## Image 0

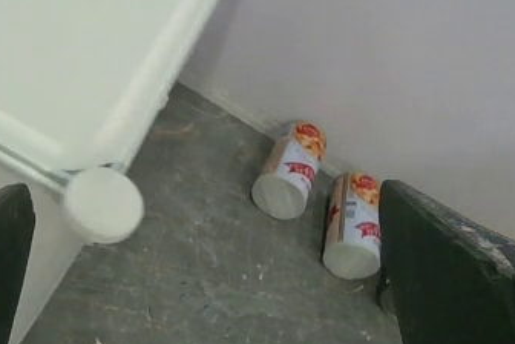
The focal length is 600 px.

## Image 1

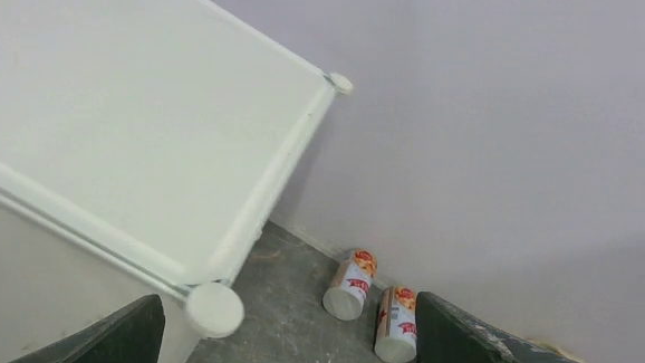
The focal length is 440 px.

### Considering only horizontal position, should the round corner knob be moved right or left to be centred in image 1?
right

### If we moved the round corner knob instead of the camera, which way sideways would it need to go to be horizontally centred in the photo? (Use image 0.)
right

